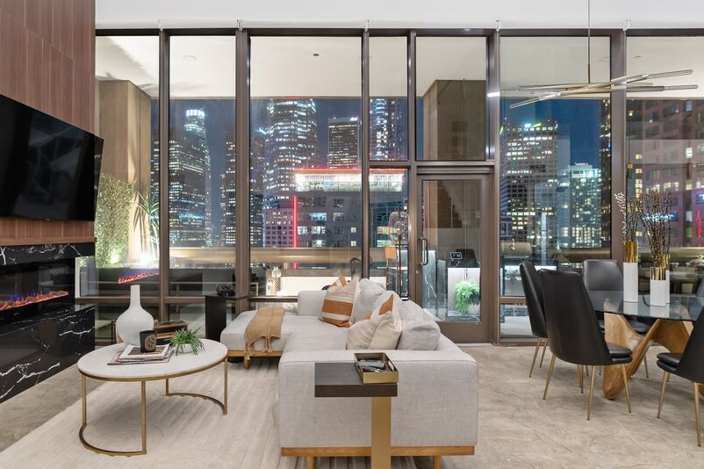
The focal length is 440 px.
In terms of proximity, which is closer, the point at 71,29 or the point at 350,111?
the point at 71,29

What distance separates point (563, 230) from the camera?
16.6ft

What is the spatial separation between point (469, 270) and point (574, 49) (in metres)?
2.73

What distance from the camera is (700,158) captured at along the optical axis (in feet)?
16.7

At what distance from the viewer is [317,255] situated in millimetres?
5019

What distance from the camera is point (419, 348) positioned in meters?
2.37

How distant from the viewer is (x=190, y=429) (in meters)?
2.62

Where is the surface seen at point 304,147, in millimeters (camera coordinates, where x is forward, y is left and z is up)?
(4952, 550, 979)

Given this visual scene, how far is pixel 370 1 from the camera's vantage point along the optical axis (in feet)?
15.4

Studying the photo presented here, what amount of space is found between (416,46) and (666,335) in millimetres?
3593

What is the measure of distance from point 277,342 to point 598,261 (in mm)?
3185

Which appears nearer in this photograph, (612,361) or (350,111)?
(612,361)

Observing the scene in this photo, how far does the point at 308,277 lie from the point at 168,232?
1.64 meters

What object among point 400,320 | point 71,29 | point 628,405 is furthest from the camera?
point 71,29

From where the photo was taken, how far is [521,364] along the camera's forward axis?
4.26 m

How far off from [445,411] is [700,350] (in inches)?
65.7

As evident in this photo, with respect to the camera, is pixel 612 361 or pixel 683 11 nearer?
pixel 612 361

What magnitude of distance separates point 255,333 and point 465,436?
6.97 ft

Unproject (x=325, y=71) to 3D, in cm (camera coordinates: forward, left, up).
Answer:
(499, 31, 185)

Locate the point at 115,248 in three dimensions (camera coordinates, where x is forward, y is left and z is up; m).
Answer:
(4.74, 2.62, -0.16)

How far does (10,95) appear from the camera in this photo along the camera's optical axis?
3.10m

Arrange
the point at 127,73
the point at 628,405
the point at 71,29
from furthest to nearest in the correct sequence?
the point at 127,73, the point at 71,29, the point at 628,405

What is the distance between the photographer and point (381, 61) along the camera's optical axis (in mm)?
4950
